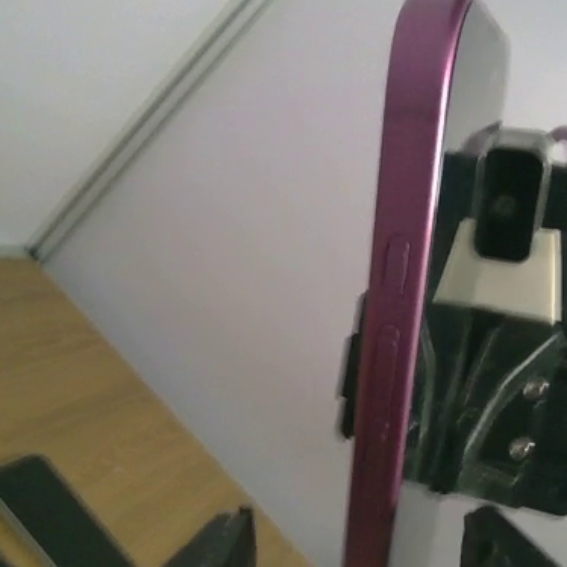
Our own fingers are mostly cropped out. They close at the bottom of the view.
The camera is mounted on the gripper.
Projected onto the approach axis, the distance from the fingertips to the magenta phone at 441,123 comes to 1.6 cm.
Aligning the claw with the magenta phone at 441,123 in the gripper's own frame takes 1.2 cm to the right and 6.3 cm up.
